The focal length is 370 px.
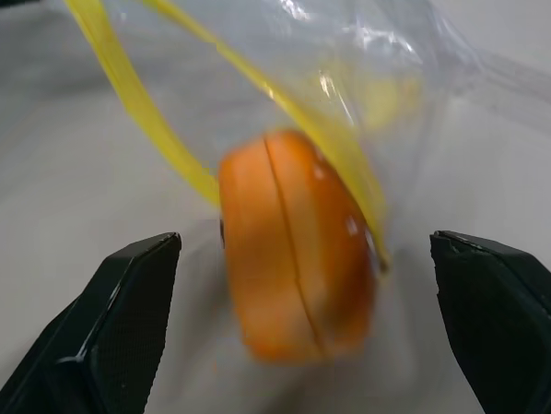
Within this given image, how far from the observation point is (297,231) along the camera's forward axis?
8.7cm

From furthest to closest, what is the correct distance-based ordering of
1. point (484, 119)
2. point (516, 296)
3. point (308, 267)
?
point (484, 119) → point (308, 267) → point (516, 296)

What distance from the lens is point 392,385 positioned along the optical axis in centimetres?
9.7

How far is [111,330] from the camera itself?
0.061 m

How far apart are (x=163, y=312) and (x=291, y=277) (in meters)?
0.031

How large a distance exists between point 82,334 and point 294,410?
0.063 metres

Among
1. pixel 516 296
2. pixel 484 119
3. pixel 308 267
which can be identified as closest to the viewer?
pixel 516 296

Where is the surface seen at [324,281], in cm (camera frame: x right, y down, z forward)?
(1.1, 1.7, 8.3)

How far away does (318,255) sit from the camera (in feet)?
0.275

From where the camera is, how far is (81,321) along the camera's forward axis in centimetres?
6.0

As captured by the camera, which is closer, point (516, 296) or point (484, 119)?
point (516, 296)

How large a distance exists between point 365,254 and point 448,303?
0.072 ft

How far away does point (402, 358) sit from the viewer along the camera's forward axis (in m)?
0.100

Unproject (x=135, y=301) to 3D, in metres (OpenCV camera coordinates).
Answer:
(-0.027, 0.019, 0.070)

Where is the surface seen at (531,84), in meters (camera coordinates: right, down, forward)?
(0.137, -0.066, 0.191)

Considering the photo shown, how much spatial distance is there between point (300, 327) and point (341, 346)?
0.011 meters

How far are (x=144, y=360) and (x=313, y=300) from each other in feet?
0.127

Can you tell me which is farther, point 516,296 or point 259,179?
point 259,179

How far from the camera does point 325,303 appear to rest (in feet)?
0.276

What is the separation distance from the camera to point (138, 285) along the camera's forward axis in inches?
2.83

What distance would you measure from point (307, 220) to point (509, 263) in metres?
0.042

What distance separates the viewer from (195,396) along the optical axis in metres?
0.095
